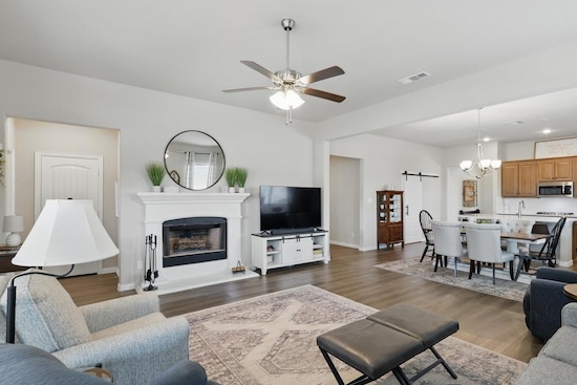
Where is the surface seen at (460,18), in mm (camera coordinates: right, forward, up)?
(1568, 2720, 1586)

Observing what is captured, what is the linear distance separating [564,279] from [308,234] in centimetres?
389

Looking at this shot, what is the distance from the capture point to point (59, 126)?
5.53 meters

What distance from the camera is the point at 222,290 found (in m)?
4.54

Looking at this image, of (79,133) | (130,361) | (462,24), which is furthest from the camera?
(79,133)

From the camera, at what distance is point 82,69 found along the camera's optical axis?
4153 millimetres

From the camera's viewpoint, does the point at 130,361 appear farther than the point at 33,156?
No

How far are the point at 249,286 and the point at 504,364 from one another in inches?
130

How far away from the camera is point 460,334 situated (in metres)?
2.94

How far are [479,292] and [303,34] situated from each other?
13.5ft

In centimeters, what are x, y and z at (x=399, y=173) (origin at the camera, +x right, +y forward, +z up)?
(316, 851, 53)

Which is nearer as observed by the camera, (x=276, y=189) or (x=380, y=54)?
(x=380, y=54)

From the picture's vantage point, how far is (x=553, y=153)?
25.1 ft

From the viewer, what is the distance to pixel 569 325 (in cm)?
203

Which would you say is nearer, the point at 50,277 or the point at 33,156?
the point at 50,277

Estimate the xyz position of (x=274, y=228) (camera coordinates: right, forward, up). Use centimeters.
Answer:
(-25, 576, -67)

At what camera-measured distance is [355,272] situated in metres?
5.46

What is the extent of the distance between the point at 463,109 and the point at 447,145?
18.7 ft

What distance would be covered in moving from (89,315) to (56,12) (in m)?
2.64

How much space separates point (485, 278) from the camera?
15.9ft

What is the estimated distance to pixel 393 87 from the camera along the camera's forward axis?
4.47 metres

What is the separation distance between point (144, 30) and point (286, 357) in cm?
338

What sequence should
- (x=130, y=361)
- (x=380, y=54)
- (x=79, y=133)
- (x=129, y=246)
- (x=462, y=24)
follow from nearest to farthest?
(x=130, y=361) < (x=462, y=24) < (x=380, y=54) < (x=129, y=246) < (x=79, y=133)
